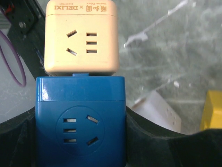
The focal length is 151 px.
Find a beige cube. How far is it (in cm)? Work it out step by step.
Position in the image: (81, 38)
Endpoints: (45, 38), (118, 38)
Span in the image = 118 − 45 = 73 px
Actual span ≈ 5.0 cm
Distance from the camera = focal length × actual span / span in the image = 151 × 5.0 / 73 = 10.3 cm
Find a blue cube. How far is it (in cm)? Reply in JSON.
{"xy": [80, 121], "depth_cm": 9.3}
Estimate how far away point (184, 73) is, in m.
0.195
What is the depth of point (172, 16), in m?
0.185
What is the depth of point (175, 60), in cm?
19.6
